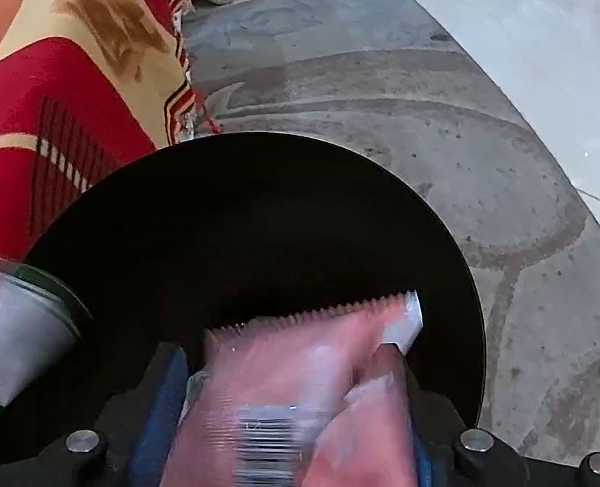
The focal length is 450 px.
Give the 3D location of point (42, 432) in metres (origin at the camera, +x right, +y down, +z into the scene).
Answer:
(-0.111, 0.084, 0.159)

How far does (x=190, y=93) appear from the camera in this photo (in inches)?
22.42

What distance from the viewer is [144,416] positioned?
80 millimetres

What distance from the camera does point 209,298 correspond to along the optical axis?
8.64 inches

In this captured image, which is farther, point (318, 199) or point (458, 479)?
point (318, 199)

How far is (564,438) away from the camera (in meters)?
0.517

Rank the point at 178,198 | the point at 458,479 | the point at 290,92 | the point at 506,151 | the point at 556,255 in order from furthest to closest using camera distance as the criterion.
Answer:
the point at 290,92, the point at 506,151, the point at 556,255, the point at 178,198, the point at 458,479

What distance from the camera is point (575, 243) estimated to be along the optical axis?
67.4 centimetres

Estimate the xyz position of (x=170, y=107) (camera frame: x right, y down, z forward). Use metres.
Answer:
(-0.163, -0.173, 0.529)

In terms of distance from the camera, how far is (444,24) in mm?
1049

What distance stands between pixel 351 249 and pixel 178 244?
0.085m

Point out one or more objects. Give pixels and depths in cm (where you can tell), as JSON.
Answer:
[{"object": "grey rug", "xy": [376, 106], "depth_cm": 90.5}, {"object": "pink wrapper", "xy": [288, 423]}, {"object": "black bin", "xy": [237, 192], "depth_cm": 21.5}]

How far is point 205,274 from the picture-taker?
0.720 ft

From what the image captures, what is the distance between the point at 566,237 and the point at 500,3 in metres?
0.813

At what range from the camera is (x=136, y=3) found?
1.549ft

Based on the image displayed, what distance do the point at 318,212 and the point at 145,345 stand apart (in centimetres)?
10.7

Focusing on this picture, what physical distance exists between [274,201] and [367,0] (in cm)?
119.3

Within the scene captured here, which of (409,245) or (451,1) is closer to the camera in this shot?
(409,245)
